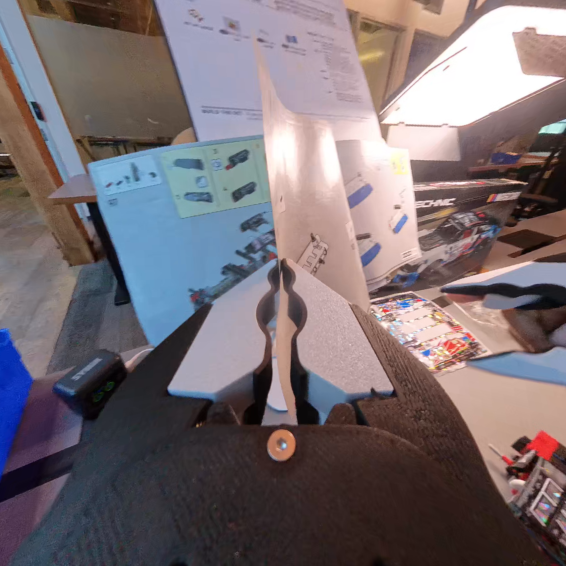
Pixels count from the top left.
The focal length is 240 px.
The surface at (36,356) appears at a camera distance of 126 centimetres.
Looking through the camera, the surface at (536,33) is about 27 centimetres away.
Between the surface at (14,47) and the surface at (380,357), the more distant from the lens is the surface at (14,47).
